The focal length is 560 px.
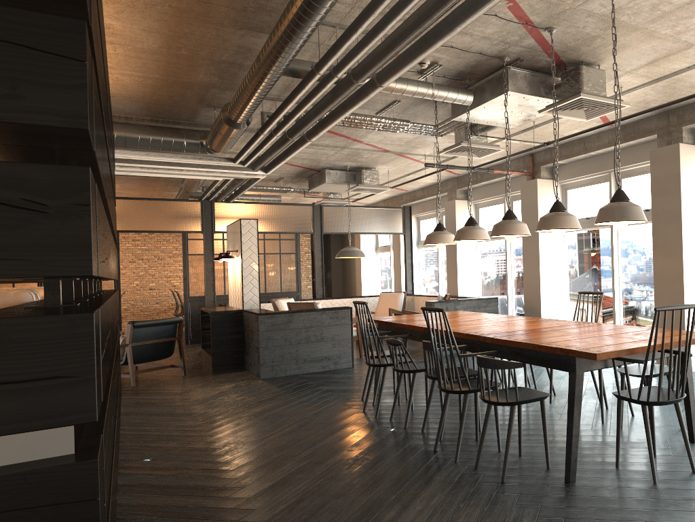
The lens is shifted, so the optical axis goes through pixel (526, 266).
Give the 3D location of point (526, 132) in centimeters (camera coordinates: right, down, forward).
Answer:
(-1, -180, 759)

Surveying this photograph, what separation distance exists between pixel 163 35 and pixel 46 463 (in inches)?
150

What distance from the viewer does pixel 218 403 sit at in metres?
5.78

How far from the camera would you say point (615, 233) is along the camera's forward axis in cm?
816

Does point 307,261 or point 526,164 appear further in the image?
point 307,261

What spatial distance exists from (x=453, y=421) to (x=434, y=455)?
0.87m

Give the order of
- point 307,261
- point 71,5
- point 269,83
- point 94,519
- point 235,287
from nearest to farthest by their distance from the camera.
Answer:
point 94,519, point 71,5, point 269,83, point 235,287, point 307,261

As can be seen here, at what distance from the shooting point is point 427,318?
395 centimetres

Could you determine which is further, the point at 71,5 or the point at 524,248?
the point at 524,248

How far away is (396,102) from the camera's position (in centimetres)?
602

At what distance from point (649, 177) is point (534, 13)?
13.2ft

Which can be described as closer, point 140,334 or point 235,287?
point 140,334

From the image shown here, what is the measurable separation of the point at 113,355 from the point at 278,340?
3675mm

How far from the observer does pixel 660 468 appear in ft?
11.6

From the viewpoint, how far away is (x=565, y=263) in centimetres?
917

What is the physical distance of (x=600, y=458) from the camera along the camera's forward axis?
3.75 meters

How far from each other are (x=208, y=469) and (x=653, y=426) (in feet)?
9.83

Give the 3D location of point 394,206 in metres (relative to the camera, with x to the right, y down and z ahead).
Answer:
(-2.92, -1.32, 12.49)

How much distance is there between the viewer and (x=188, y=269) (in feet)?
36.5

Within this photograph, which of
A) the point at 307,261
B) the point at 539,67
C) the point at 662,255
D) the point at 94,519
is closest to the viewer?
the point at 94,519

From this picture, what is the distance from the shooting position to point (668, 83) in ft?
18.9

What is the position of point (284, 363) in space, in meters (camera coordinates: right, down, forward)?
(-3.09, 1.23, 7.21)

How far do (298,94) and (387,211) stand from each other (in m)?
8.03
